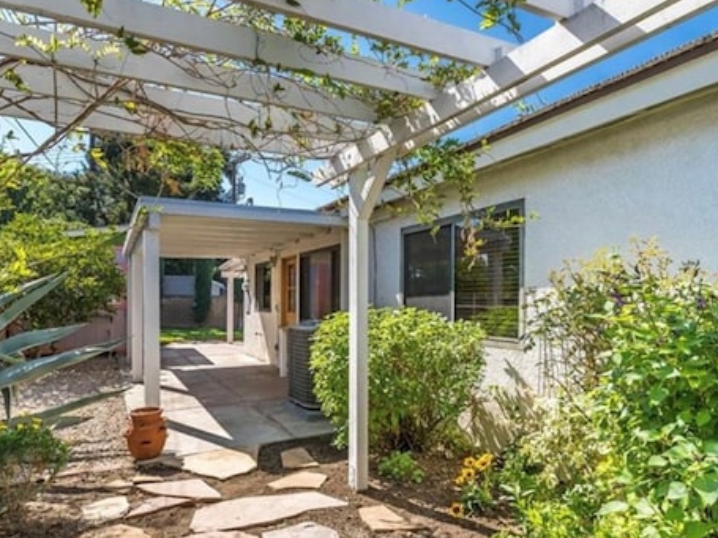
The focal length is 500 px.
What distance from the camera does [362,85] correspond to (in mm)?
3264

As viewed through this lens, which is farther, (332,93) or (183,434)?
(183,434)

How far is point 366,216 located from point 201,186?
1690 mm

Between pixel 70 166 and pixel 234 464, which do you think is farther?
pixel 234 464

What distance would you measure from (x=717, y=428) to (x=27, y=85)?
4161mm

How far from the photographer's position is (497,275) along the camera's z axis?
5391 millimetres

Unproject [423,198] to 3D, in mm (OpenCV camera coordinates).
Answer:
(558, -605, 4329)

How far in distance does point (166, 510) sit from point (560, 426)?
3.15m

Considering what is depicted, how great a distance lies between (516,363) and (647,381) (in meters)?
3.18

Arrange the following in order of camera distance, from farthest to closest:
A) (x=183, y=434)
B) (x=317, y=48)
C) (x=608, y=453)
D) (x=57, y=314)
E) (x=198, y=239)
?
1. (x=57, y=314)
2. (x=198, y=239)
3. (x=183, y=434)
4. (x=317, y=48)
5. (x=608, y=453)

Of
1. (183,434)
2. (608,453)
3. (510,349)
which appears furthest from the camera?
(183,434)

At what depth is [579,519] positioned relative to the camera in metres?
2.49

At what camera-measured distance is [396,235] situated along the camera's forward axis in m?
7.14

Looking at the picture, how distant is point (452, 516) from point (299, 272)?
7022 mm

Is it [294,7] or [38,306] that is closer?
[294,7]

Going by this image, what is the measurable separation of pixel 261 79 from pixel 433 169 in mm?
1561

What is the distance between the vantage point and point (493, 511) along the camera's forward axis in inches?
155

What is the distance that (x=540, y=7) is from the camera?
2403 millimetres

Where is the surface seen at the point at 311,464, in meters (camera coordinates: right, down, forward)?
(-0.49, 2.04, 5.10)

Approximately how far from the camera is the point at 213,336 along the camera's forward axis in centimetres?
2140

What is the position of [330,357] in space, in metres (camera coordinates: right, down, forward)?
(-0.30, 0.96, 5.32)

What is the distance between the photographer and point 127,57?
9.89 ft

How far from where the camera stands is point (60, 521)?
372 cm
